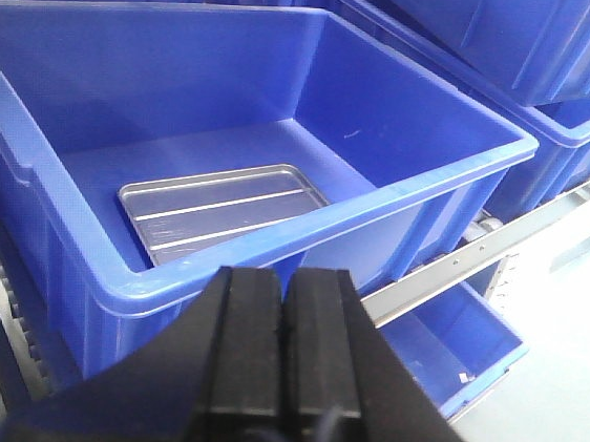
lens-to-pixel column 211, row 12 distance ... 59.2 centimeters
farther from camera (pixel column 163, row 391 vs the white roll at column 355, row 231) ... no white roll in view
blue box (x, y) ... column 369, row 202
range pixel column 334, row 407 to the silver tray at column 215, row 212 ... 49.5 centimeters
